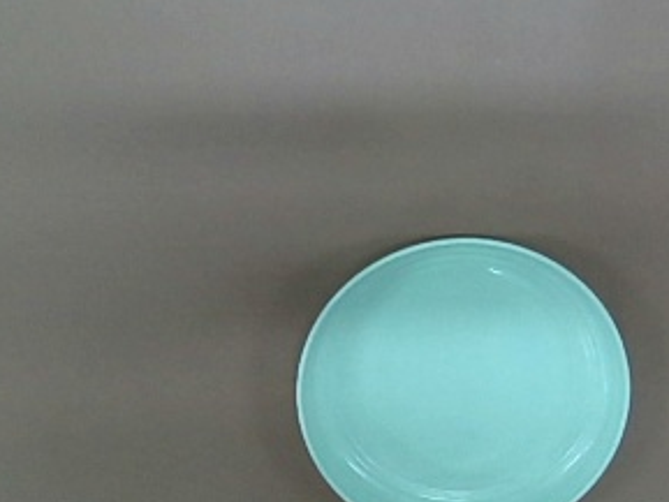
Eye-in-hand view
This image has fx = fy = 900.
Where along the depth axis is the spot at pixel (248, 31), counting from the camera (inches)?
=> 19.8 inches
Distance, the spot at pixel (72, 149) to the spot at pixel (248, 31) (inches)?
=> 4.9 inches
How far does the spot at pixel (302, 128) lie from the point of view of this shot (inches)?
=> 20.4 inches
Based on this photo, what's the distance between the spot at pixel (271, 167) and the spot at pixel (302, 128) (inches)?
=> 1.2 inches
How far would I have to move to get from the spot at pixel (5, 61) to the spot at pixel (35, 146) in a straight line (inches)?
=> 2.0 inches
